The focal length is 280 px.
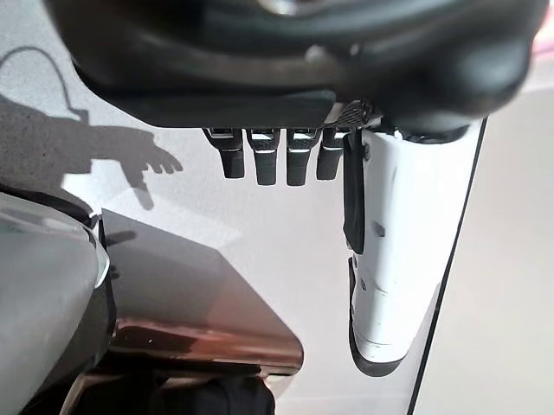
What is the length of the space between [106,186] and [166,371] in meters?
0.39

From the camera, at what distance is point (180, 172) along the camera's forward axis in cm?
61.5

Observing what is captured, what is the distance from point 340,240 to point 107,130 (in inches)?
29.61

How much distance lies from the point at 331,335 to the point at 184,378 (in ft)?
2.67

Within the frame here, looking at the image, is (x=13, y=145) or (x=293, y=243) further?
(x=293, y=243)

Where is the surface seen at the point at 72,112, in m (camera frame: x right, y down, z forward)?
(-0.368, -0.162, 0.484)

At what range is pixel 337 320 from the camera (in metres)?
1.02

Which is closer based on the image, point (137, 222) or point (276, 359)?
point (276, 359)

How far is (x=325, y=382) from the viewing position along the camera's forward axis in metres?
1.00

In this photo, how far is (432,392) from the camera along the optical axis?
1.41 meters

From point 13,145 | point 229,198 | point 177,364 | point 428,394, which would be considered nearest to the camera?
point 177,364

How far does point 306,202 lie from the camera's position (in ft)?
2.84

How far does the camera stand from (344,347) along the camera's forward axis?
106.1 cm

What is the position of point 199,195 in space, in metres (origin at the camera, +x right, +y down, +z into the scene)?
(-0.196, -0.022, 0.647)

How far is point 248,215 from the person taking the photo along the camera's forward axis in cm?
73.7

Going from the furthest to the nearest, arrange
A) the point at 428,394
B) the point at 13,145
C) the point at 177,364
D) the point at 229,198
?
the point at 428,394 → the point at 229,198 → the point at 13,145 → the point at 177,364

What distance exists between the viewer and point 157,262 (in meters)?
0.43

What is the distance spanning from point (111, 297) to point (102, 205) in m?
0.31

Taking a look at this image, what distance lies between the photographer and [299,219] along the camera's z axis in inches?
33.68

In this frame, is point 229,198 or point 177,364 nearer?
point 177,364

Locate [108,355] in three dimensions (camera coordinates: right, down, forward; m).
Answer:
(-0.151, 0.129, 0.240)

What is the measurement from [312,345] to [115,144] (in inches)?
32.66

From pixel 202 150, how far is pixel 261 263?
34.3 centimetres
